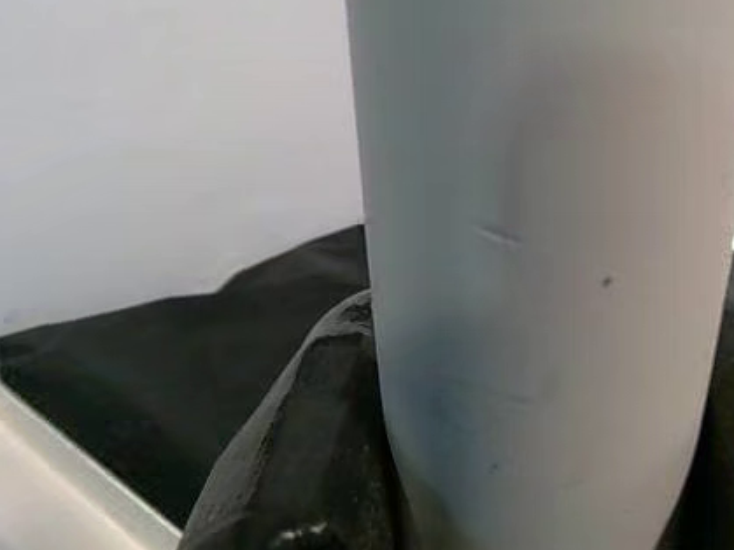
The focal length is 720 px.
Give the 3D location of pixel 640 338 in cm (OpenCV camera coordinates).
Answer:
(2.2, 0.5, 5.6)

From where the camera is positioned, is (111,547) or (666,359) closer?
(666,359)

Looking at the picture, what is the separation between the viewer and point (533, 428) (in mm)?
58

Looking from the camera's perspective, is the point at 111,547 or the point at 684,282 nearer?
the point at 684,282

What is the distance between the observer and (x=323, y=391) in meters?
0.070

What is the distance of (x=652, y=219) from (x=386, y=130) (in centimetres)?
2.2

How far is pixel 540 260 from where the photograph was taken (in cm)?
5.3

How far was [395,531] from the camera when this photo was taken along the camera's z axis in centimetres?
7.3

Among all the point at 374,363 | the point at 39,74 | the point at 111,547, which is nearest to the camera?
the point at 374,363

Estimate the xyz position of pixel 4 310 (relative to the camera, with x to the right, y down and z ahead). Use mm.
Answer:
(-285, 27, 600)

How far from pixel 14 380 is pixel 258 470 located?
1.717 ft

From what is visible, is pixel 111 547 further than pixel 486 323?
Yes

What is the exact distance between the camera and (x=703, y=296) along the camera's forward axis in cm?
5.7

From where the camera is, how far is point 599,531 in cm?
6.3

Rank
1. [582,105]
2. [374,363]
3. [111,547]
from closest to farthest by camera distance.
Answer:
[582,105] < [374,363] < [111,547]

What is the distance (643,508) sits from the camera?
0.209 feet

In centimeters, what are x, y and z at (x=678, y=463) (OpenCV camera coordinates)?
(2.9, 1.7, 6.4)

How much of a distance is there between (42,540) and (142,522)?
0.047m

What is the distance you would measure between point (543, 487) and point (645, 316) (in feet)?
0.057

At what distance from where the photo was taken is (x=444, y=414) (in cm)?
6.2

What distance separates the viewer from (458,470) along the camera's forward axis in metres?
0.063

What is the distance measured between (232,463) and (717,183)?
0.048 metres

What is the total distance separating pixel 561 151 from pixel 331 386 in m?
0.033
